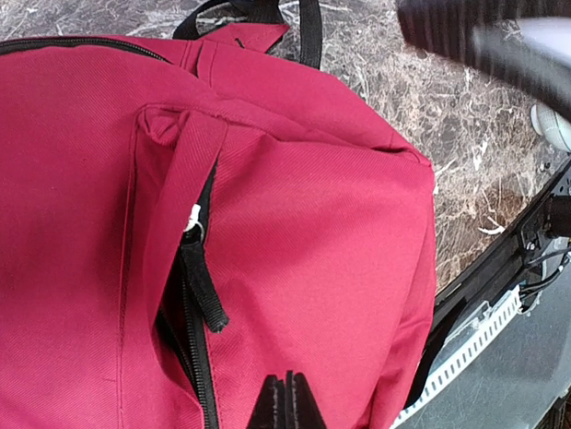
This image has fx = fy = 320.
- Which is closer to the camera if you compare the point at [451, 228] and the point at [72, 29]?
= point at [72, 29]
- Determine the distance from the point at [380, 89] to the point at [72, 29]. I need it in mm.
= 298
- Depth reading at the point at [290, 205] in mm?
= 144
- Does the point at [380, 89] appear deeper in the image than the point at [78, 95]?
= Yes.
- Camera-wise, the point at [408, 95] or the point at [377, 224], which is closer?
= point at [377, 224]
